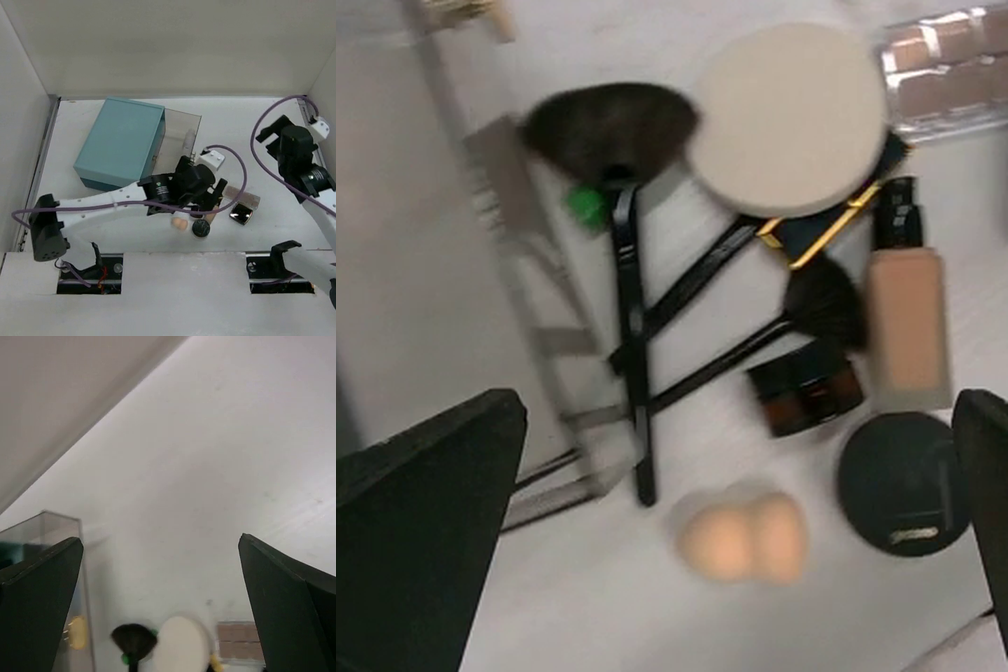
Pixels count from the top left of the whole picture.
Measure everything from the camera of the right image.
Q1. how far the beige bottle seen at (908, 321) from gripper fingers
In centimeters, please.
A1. Around 17.2 cm

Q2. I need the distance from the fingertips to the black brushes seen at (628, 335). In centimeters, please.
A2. Around 18.4 cm

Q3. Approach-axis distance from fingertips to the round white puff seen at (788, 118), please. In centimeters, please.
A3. Around 18.4 cm

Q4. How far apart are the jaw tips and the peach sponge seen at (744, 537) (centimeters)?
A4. Around 17.4 cm

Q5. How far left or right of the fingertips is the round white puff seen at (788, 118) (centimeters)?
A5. 1.1 cm right

